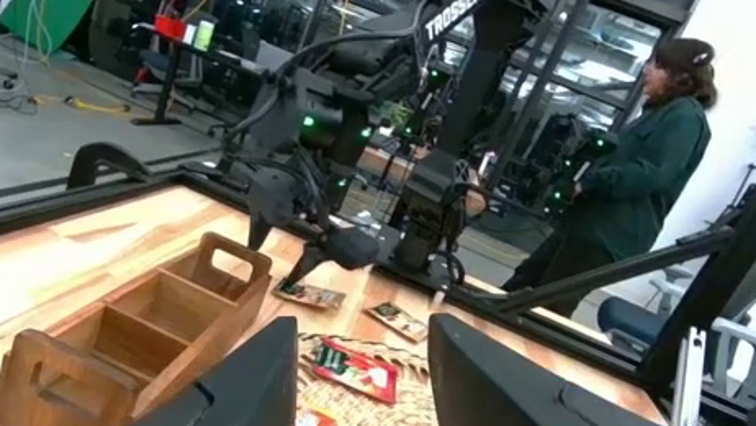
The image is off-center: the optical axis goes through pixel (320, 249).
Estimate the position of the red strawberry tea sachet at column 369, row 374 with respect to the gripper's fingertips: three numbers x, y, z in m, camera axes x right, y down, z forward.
(0.035, 0.091, 0.360)
